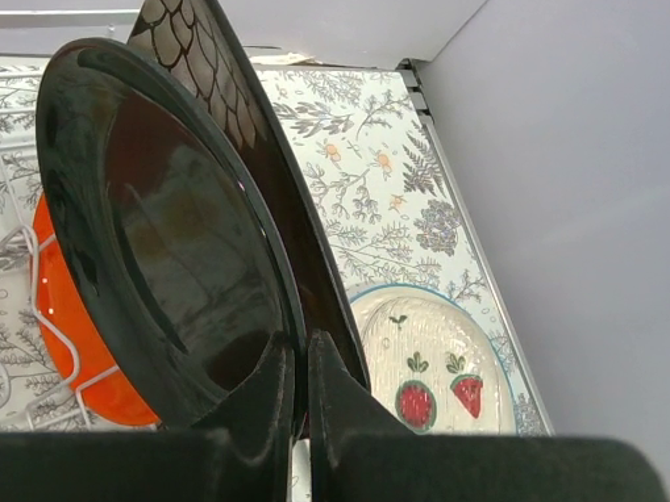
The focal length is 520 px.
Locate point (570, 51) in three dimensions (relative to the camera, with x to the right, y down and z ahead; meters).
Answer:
(0.209, -0.177, 0.477)

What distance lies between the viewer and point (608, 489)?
0.106ft

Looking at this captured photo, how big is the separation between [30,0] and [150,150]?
10.78 inches

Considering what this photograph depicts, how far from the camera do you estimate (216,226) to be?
165mm

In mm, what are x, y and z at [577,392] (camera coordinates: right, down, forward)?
(238, 139, 511)

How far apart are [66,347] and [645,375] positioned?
463 millimetres

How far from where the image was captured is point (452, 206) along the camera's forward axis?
53.6 centimetres

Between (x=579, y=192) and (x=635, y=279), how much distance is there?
91 mm

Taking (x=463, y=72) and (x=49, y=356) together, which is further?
(x=463, y=72)

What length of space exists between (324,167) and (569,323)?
28.1 centimetres

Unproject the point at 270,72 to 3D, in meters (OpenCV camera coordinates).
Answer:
(-0.059, -0.162, 0.476)

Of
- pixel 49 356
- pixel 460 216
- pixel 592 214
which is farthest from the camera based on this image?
pixel 460 216

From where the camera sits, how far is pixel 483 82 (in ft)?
1.818

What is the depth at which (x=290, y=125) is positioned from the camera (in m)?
0.466

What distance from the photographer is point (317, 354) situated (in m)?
0.120

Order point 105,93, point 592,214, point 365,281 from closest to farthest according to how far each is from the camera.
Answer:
1. point 105,93
2. point 365,281
3. point 592,214

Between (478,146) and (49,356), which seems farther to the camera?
(478,146)

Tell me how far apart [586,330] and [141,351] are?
0.430 m

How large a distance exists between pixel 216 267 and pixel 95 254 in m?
0.069

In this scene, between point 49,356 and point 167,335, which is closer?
point 167,335

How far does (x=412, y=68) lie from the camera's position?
2.017 ft

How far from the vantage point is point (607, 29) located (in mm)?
451

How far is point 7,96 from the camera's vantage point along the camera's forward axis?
34.6 centimetres
